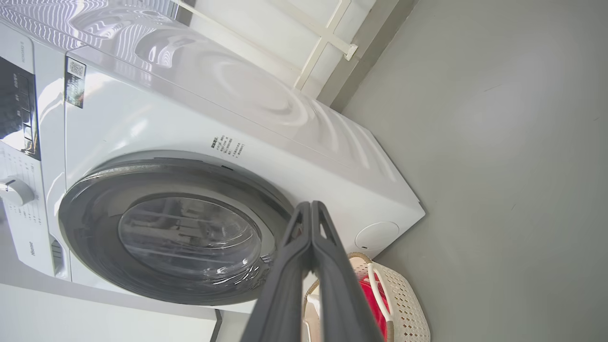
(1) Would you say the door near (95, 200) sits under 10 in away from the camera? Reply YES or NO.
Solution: NO
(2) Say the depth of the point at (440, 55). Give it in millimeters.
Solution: Around 688 mm.
